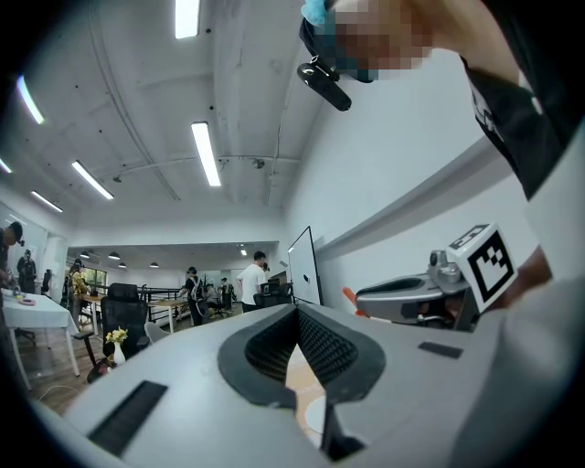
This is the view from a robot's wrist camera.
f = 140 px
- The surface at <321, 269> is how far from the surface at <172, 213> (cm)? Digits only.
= 392.3
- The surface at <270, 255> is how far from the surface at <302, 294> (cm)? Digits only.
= 401.2
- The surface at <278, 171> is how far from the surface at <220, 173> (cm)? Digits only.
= 120.6
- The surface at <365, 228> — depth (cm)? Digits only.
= 116.0
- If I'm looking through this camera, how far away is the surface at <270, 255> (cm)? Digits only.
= 575.6
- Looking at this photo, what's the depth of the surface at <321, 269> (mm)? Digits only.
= 2014
